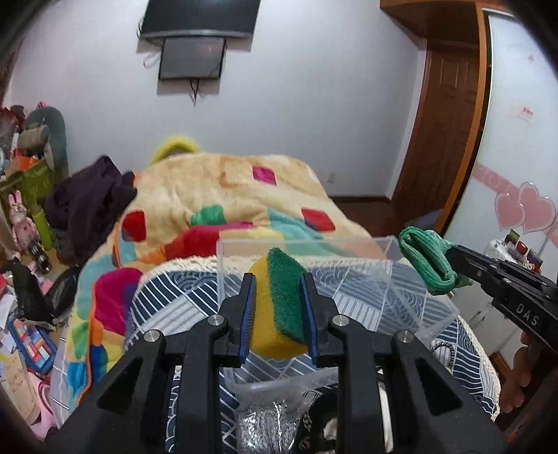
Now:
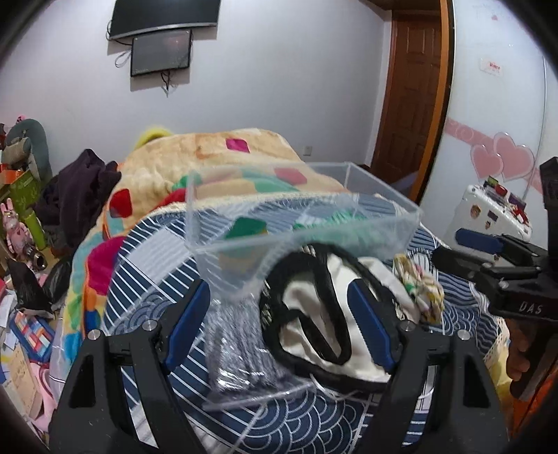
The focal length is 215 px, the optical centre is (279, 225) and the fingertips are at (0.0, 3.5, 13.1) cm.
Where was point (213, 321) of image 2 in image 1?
[244, 418]
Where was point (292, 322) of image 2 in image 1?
[329, 451]
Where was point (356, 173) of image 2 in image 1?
[395, 248]
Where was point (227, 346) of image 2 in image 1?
[258, 440]
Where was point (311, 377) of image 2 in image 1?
out of view
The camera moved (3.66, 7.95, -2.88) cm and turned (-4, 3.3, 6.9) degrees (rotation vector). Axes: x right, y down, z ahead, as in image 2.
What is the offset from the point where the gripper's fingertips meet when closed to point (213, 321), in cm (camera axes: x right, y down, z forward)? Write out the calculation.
Same point in image 1: (244, 418)
Lens distortion: too large to triangulate
Depth by eye ≈ 15.0 cm
Right of the camera ≈ -5.2 cm
Down from the camera ≈ 7.5 cm
From the fingertips = (right, down, depth) − fingertips = (-5.2, 7.5, 15.0) − (0.0, 3.5, 13.1) = (-5.2, 4.0, 1.9) cm
Between the fingers? no
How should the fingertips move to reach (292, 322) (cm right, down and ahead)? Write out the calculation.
Same point in image 1: (329, 451)
Lens distortion: too large to triangulate
Depth by eye ≈ 12.4 cm
Right of the camera ≈ 0.8 cm
Down from the camera ≈ 6.0 cm
From the fingertips = (right, down, depth) − fingertips = (0.8, 6.0, 12.4) − (0.0, 3.5, 13.1) = (0.8, 2.5, -0.7) cm
Between the fingers? no
